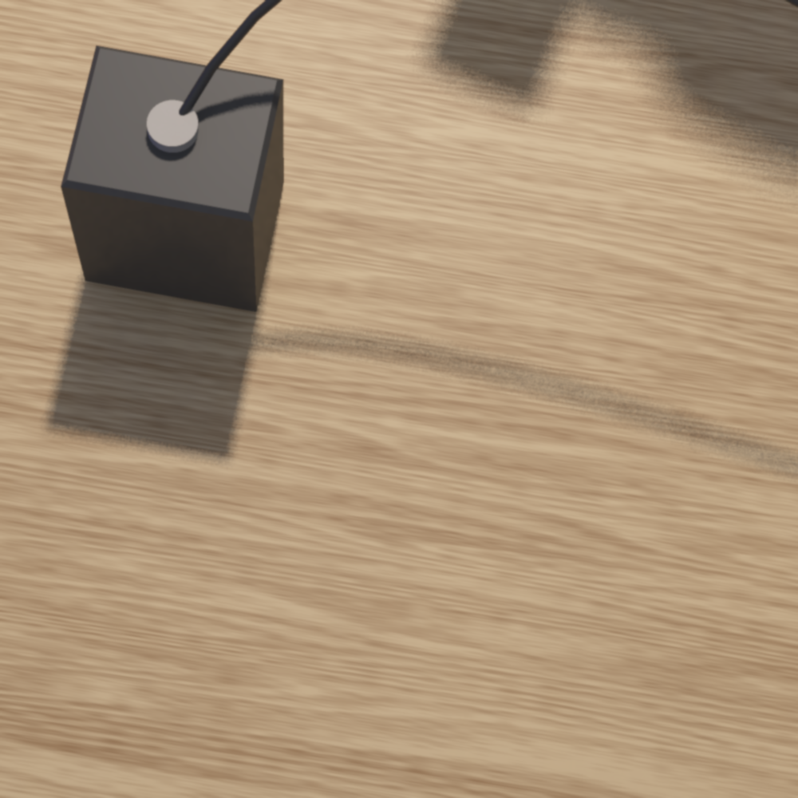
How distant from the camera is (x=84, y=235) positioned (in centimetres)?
71.6

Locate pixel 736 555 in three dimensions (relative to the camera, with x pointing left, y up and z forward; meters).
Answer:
(-0.125, -0.058, 0.741)

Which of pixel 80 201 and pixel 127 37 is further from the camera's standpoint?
pixel 127 37

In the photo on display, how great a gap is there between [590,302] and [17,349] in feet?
0.715

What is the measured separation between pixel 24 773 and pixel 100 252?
0.616 ft

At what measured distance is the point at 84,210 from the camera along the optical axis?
69.4 centimetres

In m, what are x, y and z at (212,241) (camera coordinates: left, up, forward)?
(0.065, 0.055, 0.700)

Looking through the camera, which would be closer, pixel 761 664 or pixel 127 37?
pixel 761 664

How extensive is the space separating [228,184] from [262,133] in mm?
22

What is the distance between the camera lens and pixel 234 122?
687 mm

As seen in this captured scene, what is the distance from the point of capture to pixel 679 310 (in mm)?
771

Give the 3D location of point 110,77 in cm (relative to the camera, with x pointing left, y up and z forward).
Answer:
(9.9, 11.1, 69.0)

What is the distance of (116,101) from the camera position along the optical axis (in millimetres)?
687

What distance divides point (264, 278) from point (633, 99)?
0.542 feet

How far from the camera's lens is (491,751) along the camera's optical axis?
71.4 centimetres

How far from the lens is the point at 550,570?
73.6 centimetres

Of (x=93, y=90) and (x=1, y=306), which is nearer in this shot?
(x=93, y=90)

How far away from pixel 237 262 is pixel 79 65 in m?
0.131

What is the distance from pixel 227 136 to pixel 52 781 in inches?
9.18

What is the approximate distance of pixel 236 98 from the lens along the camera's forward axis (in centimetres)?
69.0

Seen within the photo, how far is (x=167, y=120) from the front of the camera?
68.0cm
